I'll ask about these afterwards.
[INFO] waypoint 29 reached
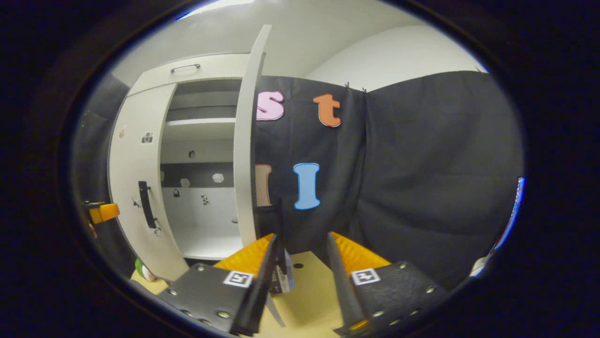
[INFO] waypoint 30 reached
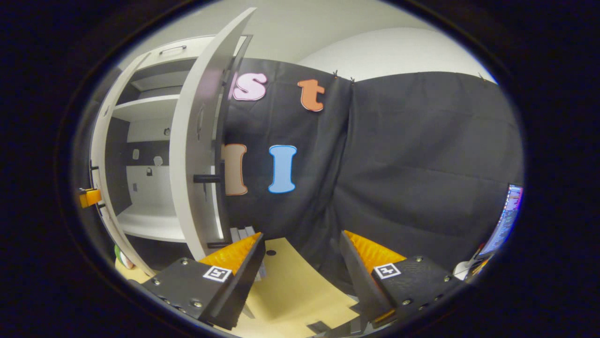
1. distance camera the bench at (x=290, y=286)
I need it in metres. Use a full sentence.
From the viewpoint of this photo, the bench at (x=290, y=286) is 0.483 m away.
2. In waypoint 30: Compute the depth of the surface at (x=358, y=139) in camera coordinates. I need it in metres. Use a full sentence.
Relative to the camera, the surface at (x=358, y=139) sits at a depth of 0.931 m.
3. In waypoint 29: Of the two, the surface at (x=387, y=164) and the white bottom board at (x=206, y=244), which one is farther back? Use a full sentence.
In terms of distance to the camera, between the surface at (x=387, y=164) and the white bottom board at (x=206, y=244) the larger belongs to the surface at (x=387, y=164).
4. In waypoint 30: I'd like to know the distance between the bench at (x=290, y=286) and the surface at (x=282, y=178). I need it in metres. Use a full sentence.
The Euclidean distance from the bench at (x=290, y=286) to the surface at (x=282, y=178) measures 0.685 m.
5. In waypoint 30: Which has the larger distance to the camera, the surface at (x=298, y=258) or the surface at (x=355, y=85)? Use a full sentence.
When the surface at (x=298, y=258) and the surface at (x=355, y=85) are compared by camera distance, the farther is the surface at (x=355, y=85).
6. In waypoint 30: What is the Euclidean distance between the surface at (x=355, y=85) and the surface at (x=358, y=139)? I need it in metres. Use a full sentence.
The distance from the surface at (x=355, y=85) to the surface at (x=358, y=139) is 0.530 m.
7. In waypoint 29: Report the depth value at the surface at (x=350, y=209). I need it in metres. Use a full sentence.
The range from the camera to the surface at (x=350, y=209) is 1.042 m.
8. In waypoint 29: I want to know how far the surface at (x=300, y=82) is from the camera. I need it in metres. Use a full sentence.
The surface at (x=300, y=82) has a depth from the camera of 0.895 m.
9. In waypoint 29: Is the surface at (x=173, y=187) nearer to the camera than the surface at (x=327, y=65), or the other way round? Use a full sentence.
Between the surface at (x=173, y=187) and the surface at (x=327, y=65), the nearer to the camera turns out to be the surface at (x=173, y=187).
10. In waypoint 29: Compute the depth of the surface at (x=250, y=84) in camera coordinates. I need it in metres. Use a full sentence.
Seen from the camera, the surface at (x=250, y=84) lies at a depth of 0.122 m.
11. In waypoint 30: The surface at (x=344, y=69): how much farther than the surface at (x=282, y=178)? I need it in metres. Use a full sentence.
From the viewpoint, the surface at (x=344, y=69) is farther than the surface at (x=282, y=178) by approximately 0.247 m.
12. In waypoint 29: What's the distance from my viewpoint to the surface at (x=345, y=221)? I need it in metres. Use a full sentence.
The surface at (x=345, y=221) appears at a camera distance of 1.053 m.
